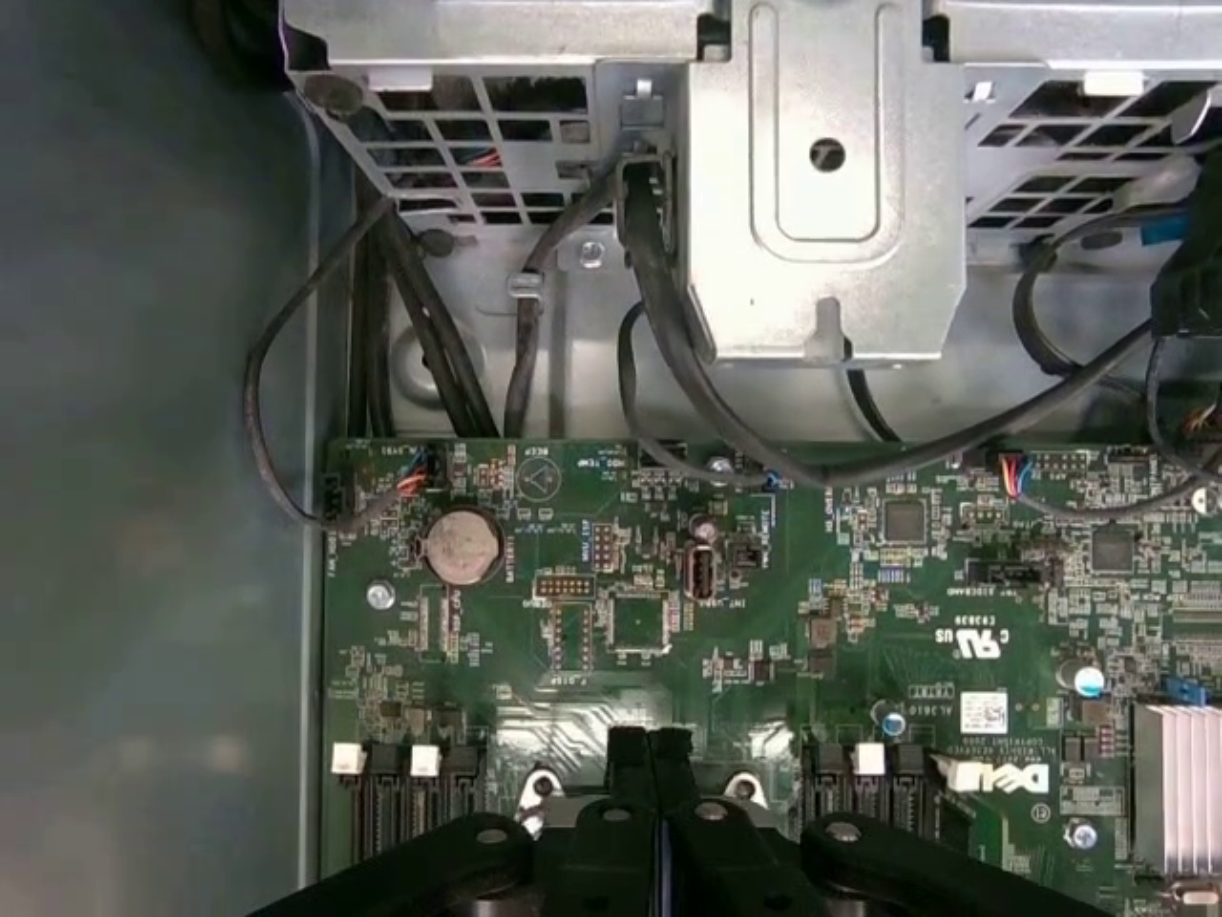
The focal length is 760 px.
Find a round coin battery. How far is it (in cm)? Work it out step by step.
Pixel: (463, 547)
Edges: (433, 573), (491, 515)
Size in pixels = √((491 - 433)² + (573 - 515)²) = 82 px
Real size ≈ 2.2 cm
Depth = focal length · real size / size in pixels = 760 · 2.2 / 82 = 20.4 cm
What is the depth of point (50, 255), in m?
0.11
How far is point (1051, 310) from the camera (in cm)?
22.6
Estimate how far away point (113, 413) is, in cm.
12.8
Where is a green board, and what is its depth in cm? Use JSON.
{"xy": [764, 633], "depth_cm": 21.0}
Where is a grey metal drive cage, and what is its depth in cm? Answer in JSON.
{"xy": [821, 191], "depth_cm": 13.1}
